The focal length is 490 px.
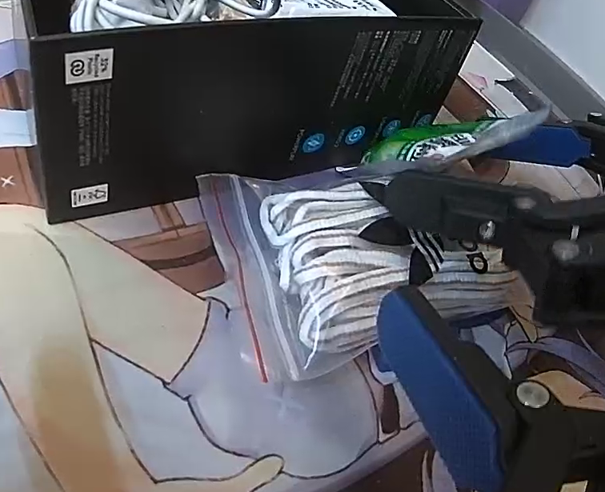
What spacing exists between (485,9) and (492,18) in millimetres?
21

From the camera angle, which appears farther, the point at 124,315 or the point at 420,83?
the point at 420,83

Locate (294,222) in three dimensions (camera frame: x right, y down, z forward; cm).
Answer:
(-0.3, -0.8, 16.1)

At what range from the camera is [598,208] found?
4.49 inches

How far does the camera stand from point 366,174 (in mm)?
180

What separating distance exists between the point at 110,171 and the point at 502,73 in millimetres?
300

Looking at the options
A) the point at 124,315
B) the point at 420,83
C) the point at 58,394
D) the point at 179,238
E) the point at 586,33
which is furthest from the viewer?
the point at 586,33

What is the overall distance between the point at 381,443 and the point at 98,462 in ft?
0.27

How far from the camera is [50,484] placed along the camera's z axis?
10.7 centimetres

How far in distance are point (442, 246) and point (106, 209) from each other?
0.12m

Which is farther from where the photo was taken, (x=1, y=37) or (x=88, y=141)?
(x=1, y=37)

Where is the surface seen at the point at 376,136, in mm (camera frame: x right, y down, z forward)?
(33, -46, 208)

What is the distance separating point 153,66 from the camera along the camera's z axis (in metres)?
0.12

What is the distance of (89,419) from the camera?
0.12 meters

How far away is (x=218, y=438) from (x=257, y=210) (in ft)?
0.25

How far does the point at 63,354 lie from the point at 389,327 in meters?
0.09

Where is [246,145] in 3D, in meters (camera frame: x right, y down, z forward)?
(-0.019, -0.035, 0.168)

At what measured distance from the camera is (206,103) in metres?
0.14

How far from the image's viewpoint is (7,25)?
0.676 feet

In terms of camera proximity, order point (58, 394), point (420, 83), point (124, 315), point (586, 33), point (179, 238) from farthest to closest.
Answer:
point (586, 33) > point (420, 83) > point (179, 238) > point (124, 315) > point (58, 394)

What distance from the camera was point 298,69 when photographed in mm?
150

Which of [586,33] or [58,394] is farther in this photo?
[586,33]

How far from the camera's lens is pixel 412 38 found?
168 mm
